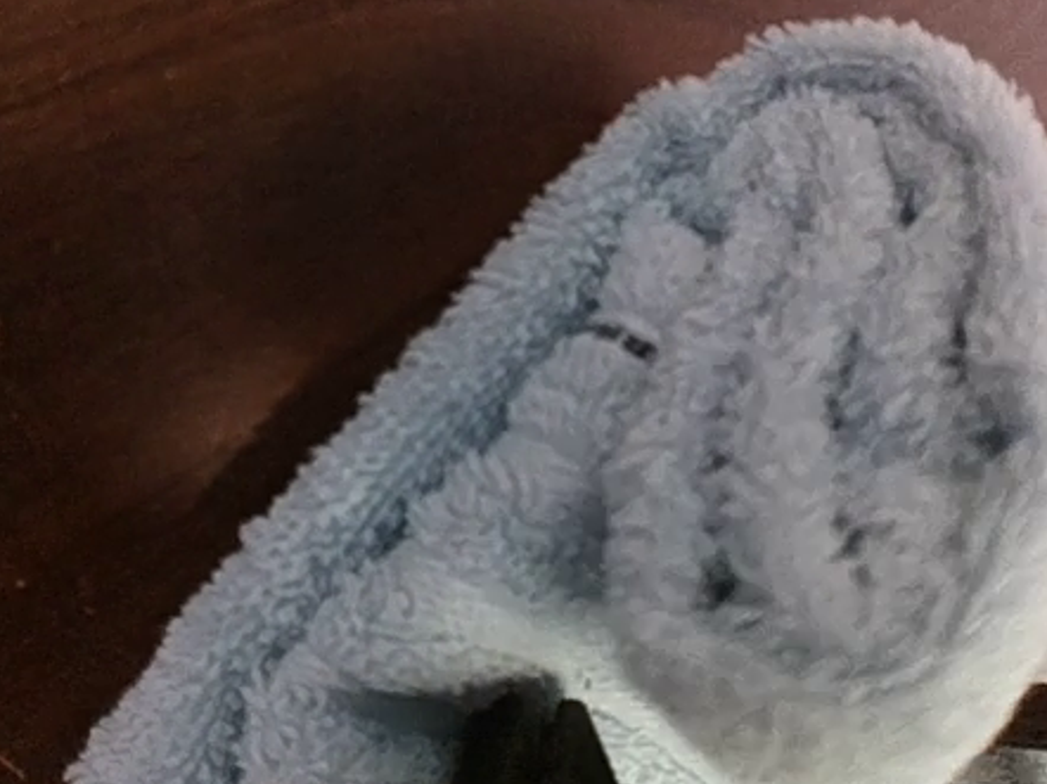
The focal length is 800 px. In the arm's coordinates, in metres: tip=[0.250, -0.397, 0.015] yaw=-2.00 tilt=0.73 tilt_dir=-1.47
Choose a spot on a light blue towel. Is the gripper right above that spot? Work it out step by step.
Light blue towel: pixel (735, 458)
Spot straight below the gripper: (502, 711)
Gap right in the picture ~ 0.001 m
Gap up in the picture ~ 0.043 m
Picture right, in the arm's axes = (cos(yaw), sin(yaw)) = (cos(-2.00), sin(-2.00)) = (-0.416, -0.909)
Picture up, in the arm's axes = (-sin(yaw), cos(yaw)) = (0.909, -0.416)
Move = gap right * picture right + gap up * picture up = 0.001 * (-0.416, -0.909) + 0.043 * (0.909, -0.416) = (0.039, -0.019) m
Goal = tip + move = (0.250, -0.397) + (0.039, -0.019) = (0.289, -0.416) m
Length of the move = sqrt(0.039**2 + (-0.019)**2) = 0.043 m
Lined up (within 0.02 m)? 0.043 >= 0.02, so no
